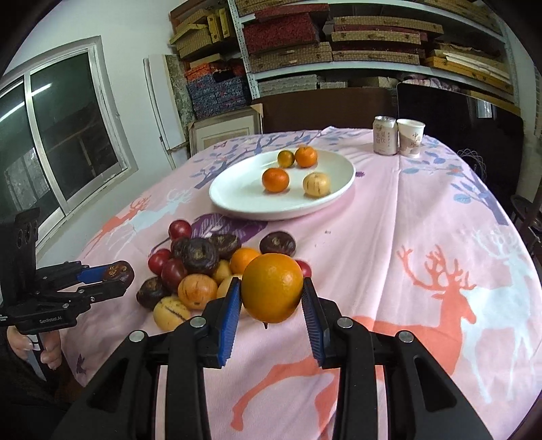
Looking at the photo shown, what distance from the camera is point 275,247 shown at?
233mm

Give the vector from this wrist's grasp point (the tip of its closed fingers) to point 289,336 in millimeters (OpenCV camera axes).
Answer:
(13, 54, 32)

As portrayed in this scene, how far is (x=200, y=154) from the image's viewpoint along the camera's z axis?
0.709 meters

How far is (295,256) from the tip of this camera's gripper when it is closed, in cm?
11.3

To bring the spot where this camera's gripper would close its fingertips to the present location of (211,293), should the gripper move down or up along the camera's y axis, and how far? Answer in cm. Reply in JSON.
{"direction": "down", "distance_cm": 2.2}

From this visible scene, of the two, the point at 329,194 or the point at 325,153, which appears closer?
the point at 329,194

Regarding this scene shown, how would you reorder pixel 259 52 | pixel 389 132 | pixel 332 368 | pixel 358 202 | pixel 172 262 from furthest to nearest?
pixel 259 52 → pixel 389 132 → pixel 358 202 → pixel 172 262 → pixel 332 368

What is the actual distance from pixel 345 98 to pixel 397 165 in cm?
89.8

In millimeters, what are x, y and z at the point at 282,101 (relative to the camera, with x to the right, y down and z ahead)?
(59, -829, 1153)

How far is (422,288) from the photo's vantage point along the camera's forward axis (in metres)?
0.163

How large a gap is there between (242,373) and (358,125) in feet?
4.239

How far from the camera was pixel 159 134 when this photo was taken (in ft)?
4.232

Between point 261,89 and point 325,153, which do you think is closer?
point 325,153

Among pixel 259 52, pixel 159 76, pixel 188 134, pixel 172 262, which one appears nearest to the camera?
pixel 172 262

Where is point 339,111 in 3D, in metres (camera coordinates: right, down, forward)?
(0.397, -0.709, 1.056)

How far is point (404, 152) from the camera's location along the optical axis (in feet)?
1.329

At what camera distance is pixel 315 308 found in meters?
0.090

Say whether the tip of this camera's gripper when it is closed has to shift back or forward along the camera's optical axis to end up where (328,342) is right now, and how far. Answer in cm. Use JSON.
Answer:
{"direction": "back", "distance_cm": 5.8}

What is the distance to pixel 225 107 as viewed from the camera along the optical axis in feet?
4.560

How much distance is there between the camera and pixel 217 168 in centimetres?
54.2

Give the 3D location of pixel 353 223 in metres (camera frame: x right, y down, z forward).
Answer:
(0.106, -0.010, 0.262)

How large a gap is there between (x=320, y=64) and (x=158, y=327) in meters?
1.382

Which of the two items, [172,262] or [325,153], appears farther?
[325,153]

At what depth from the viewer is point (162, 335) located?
0.071 meters

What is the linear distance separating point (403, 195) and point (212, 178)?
1.391 feet

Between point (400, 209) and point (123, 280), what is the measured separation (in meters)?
0.355

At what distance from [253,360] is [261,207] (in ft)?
0.747
